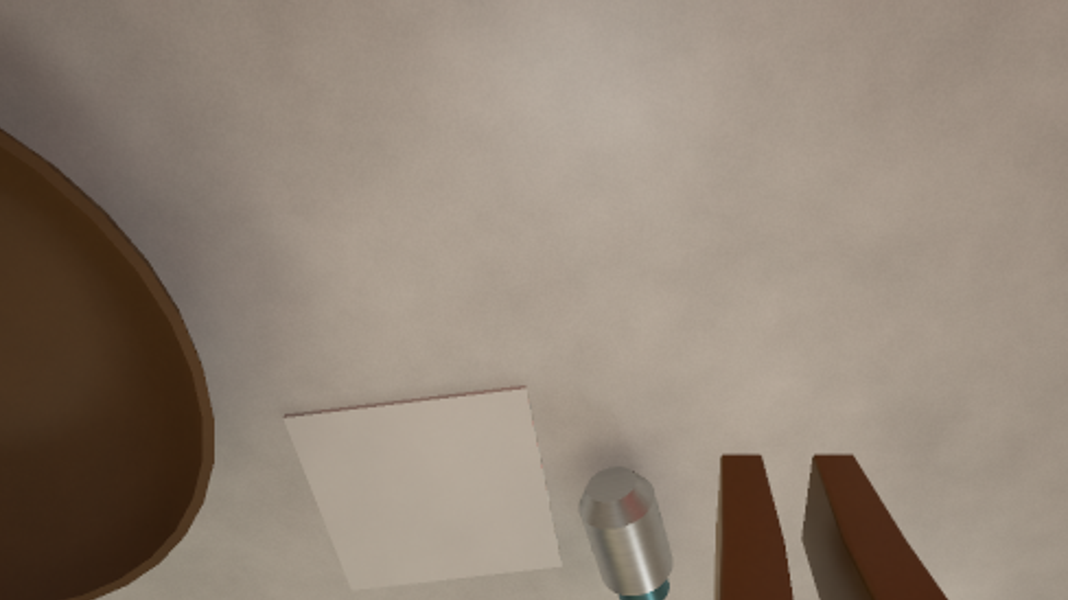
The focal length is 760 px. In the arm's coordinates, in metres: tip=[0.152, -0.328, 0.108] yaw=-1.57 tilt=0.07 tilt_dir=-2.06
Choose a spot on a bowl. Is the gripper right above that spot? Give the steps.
Bowl: at (31, 382)
Going straight down, the gripper lands at: (687, 232)
Gap right in the image ~ -0.195 m
Gap up in the image ~ -0.039 m
Image right, in the arm's axes = (cos(yaw), sin(yaw)) = (cos(-1.57), sin(-1.57)) = (0.001, -1.000)
Image up, in the arm's axes = (-sin(yaw), cos(yaw)) = (1.000, 0.001)
Move = gap right * image right + gap up * image up = -0.195 * (0.001, -1.000) + (-0.039) * (1.000, 0.001) = (-0.039, 0.195) m
Target = tip + move = (0.152, -0.328) + (-0.039, 0.195) = (0.113, -0.133) m
Length of the move = sqrt((-0.039)**2 + 0.195**2) = 0.199 m
Lined up (within 0.02 m)? 0.199 >= 0.02, so no
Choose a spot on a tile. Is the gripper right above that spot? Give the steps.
Tile: at (430, 487)
Going straight down, the gripper lands at: (687, 232)
Gap right in the image ~ -0.083 m
Gap up in the image ~ -0.087 m
Image right, in the arm's axes = (cos(yaw), sin(yaw)) = (cos(-1.57), sin(-1.57)) = (0.001, -1.000)
Image up, in the arm's axes = (-sin(yaw), cos(yaw)) = (1.000, 0.001)
Move = gap right * image right + gap up * image up = -0.083 * (0.001, -1.000) + (-0.087) * (1.000, 0.001) = (-0.087, 0.083) m
Target = tip + move = (0.152, -0.328) + (-0.087, 0.083) = (0.065, -0.245) m
Length of the move = sqrt((-0.087)**2 + 0.083**2) = 0.120 m
Lined up (within 0.02 m)? 0.120 >= 0.02, so no
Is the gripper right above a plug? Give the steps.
Plug: at (627, 537)
Going straight down, the gripper lands at: (687, 232)
Gap right in the image ~ -0.019 m
Gap up in the image ~ -0.090 m
Image right, in the arm's axes = (cos(yaw), sin(yaw)) = (cos(-1.57), sin(-1.57)) = (0.001, -1.000)
Image up, in the arm's axes = (-sin(yaw), cos(yaw)) = (1.000, 0.001)
Move = gap right * image right + gap up * image up = -0.019 * (0.001, -1.000) + (-0.090) * (1.000, 0.001) = (-0.090, 0.019) m
Target = tip + move = (0.152, -0.328) + (-0.090, 0.019) = (0.062, -0.309) m
Length of the move = sqrt((-0.090)**2 + 0.019**2) = 0.092 m
Lined up (within 0.02 m)? 0.092 >= 0.02, so no
